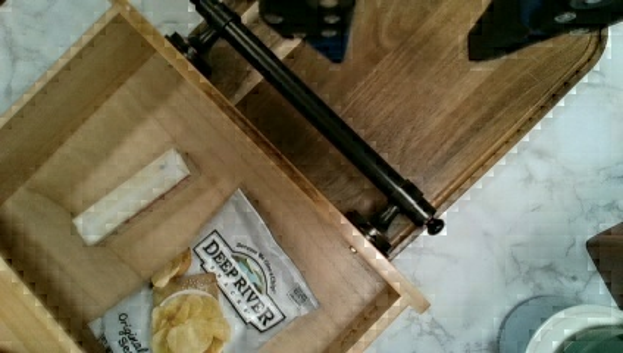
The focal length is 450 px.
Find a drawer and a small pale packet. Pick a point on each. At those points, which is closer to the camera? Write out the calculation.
Drawer: at (109, 138), depth ≈ 45.7 cm
Small pale packet: at (128, 194), depth ≈ 41.4 cm
Comparison: 41.4 < 45.7
Closer: small pale packet
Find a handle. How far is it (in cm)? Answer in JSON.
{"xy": [323, 116], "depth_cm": 38.8}
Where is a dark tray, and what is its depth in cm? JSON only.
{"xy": [440, 94], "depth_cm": 45.3}
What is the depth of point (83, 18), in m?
0.502
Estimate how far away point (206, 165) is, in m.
0.447
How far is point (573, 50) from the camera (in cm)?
44.6
